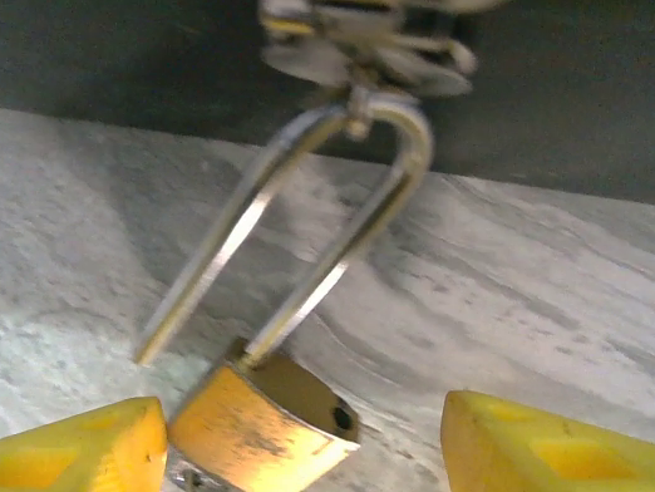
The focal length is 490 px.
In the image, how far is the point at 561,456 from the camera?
0.245ft

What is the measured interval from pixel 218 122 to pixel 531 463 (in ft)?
0.263

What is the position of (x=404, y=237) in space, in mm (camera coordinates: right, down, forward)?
(17, -2, 109)

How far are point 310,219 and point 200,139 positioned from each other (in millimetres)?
33

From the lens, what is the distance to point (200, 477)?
0.109 meters

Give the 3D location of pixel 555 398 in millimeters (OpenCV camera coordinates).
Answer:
(47, 32, 105)

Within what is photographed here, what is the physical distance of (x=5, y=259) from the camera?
117 millimetres

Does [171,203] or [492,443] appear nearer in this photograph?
[492,443]

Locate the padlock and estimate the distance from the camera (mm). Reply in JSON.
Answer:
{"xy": [261, 429], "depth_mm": 88}

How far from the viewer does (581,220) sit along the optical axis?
0.107 meters

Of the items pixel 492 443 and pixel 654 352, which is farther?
pixel 654 352

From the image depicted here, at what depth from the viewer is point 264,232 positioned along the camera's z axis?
112 mm

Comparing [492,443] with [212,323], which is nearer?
[492,443]

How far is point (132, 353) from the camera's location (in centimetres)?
11.3

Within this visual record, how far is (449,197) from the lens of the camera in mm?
109

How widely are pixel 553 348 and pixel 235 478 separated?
0.070 m

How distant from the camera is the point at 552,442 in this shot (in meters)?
0.074
